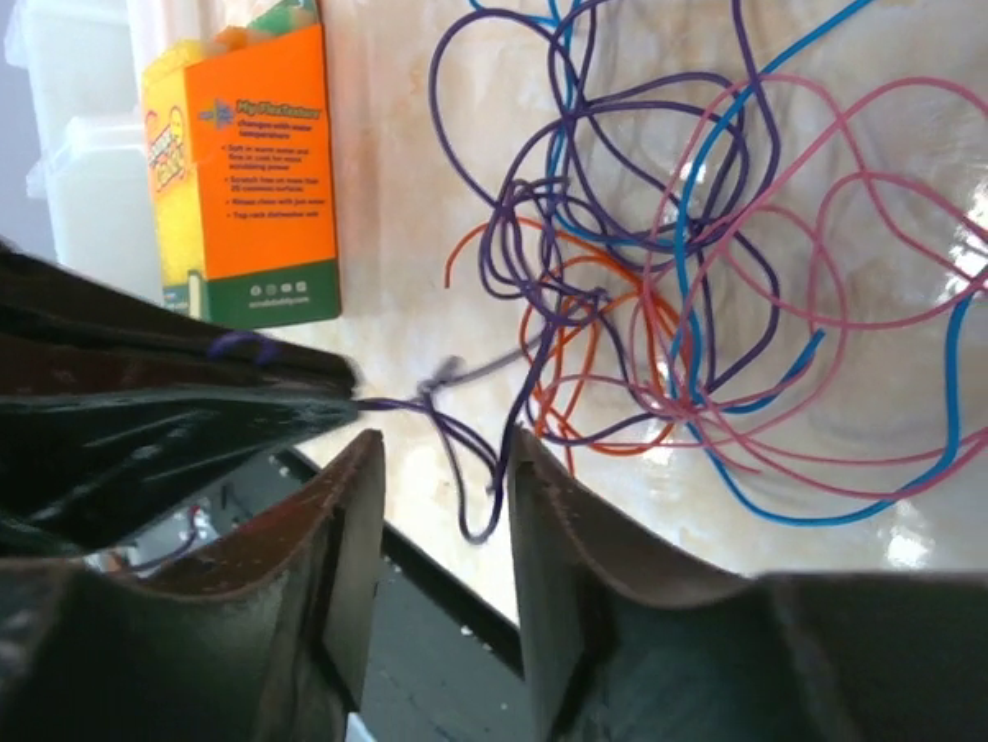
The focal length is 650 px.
claw tip to the orange-green box located at (x=238, y=133) distance: 19.7 cm
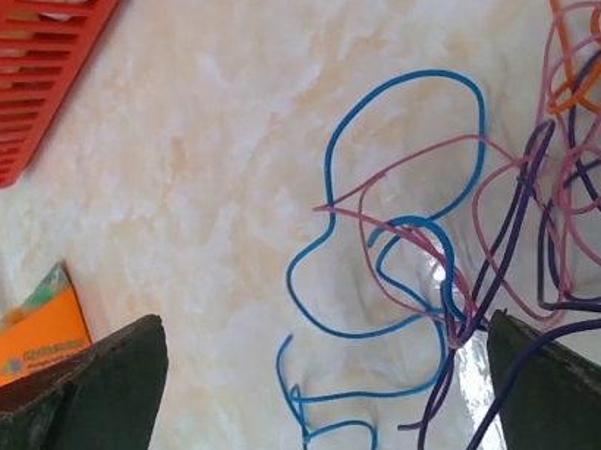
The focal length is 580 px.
claw tip to the orange box located at (x=47, y=334) distance: 31.2 cm
